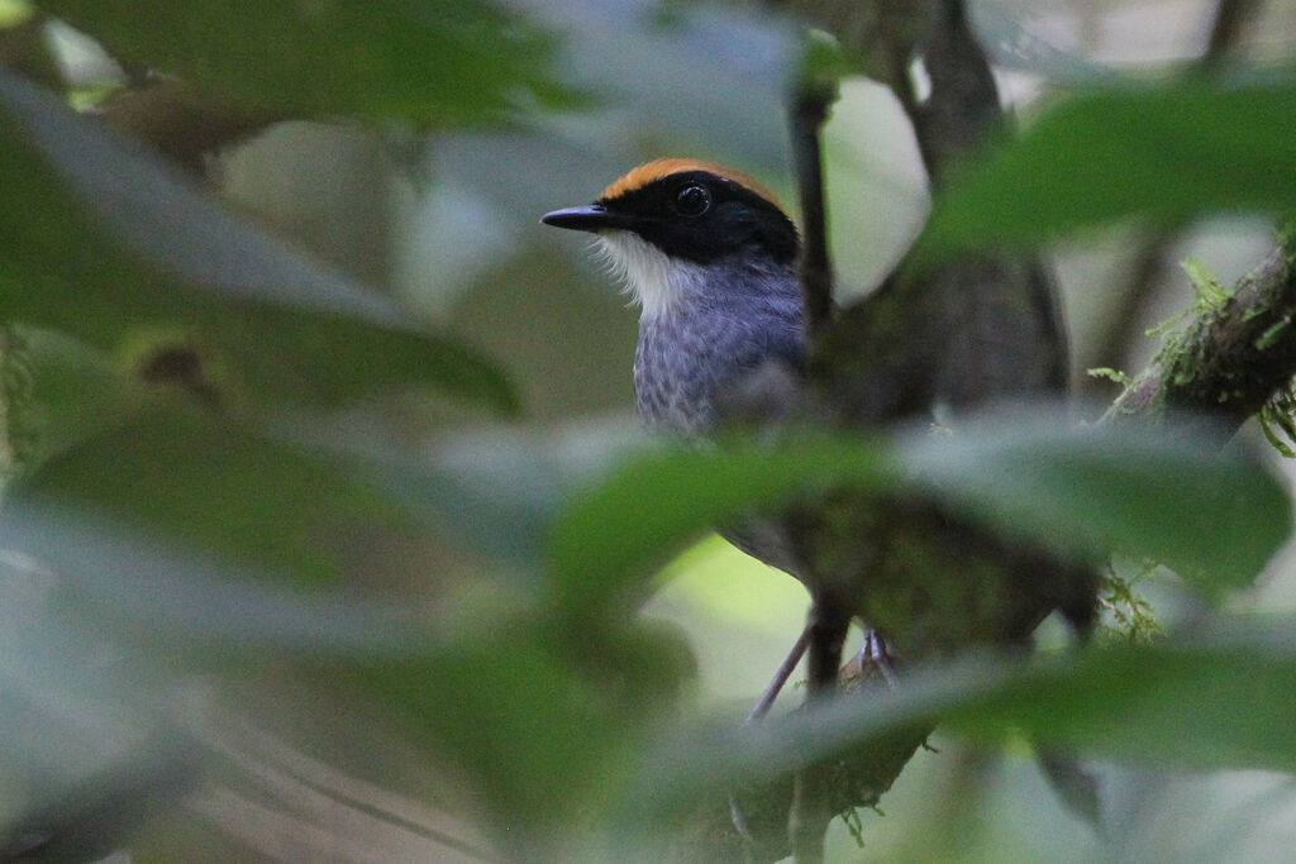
[request] Measure the width of the bird seen at (833, 380) from the image. Roughly is fine.
[reply] approximately 5 cm
